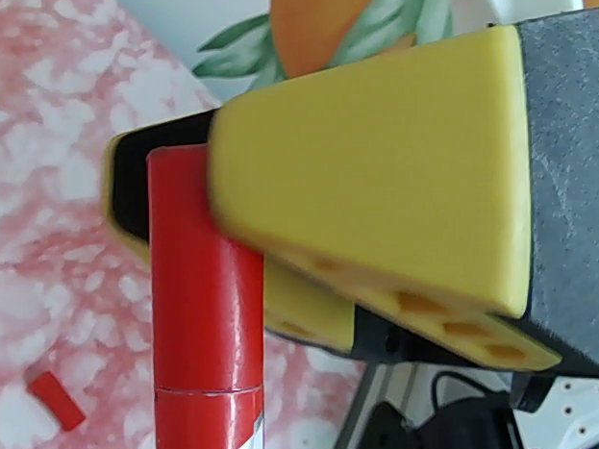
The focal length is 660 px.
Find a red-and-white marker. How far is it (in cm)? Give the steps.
Position in the image: (205, 280)
Endpoints: (155, 413), (262, 410)
Apparent size = sqrt((262 - 155)**2 + (413 - 410)**2) = 107 px
True size ~ 1.4 cm
Distance from the camera = focal length * true size / apparent size = 660 * 1.4 / 107 = 8.6 cm
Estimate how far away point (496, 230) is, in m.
0.069
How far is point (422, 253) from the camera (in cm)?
7.1
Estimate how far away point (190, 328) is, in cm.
8.0
